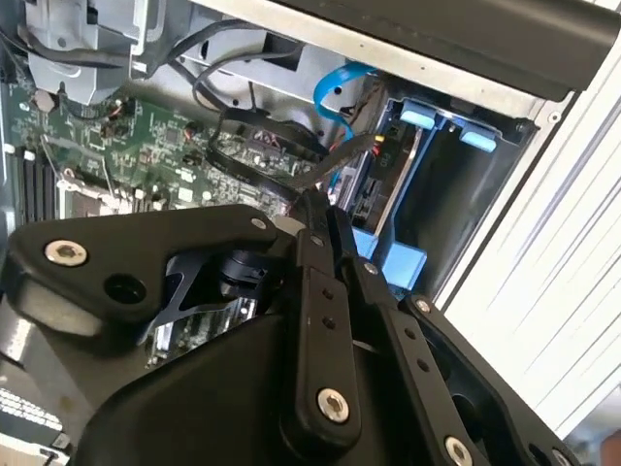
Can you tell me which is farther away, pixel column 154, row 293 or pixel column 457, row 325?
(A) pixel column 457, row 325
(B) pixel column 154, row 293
A
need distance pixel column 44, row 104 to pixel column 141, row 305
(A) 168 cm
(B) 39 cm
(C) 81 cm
B
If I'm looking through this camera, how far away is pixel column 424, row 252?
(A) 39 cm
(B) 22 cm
B
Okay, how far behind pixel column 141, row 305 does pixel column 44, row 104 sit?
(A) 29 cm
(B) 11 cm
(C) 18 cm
A
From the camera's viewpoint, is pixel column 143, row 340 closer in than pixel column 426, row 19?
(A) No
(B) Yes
B
